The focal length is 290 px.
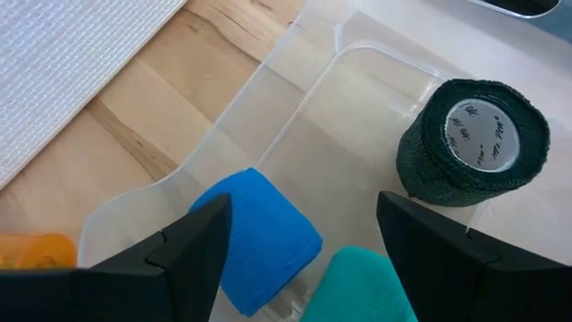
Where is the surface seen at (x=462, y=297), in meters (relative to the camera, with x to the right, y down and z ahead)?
(0.040, 0.031, 0.065)

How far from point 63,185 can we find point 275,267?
167mm

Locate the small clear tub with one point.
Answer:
[295,116]

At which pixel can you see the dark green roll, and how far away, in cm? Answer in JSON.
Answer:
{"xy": [473, 142], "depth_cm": 12.6}

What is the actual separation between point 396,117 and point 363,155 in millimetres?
33

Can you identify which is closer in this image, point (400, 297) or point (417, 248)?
point (417, 248)

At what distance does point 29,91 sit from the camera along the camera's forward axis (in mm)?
179

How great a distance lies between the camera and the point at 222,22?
224 mm

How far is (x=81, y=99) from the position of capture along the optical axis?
0.209 m

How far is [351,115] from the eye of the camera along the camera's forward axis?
0.187 metres

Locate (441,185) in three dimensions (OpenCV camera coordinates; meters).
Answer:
(0.067, 0.011, 0.123)

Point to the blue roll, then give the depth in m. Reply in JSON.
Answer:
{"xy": [259, 237], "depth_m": 0.140}

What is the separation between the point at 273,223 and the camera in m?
0.144

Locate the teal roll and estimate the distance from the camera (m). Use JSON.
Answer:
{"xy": [363, 286], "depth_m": 0.128}

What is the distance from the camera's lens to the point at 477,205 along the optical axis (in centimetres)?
15.9

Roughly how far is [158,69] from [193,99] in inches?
1.62

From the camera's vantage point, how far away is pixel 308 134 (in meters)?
0.187

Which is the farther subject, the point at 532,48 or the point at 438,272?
the point at 532,48

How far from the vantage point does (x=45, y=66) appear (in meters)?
0.176

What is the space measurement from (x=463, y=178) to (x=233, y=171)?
4.97 inches
